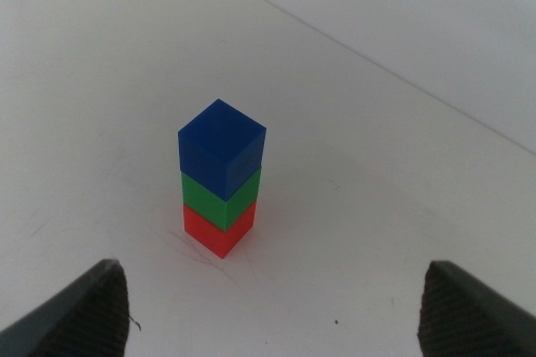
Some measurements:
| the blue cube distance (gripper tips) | 25.4 centimeters |
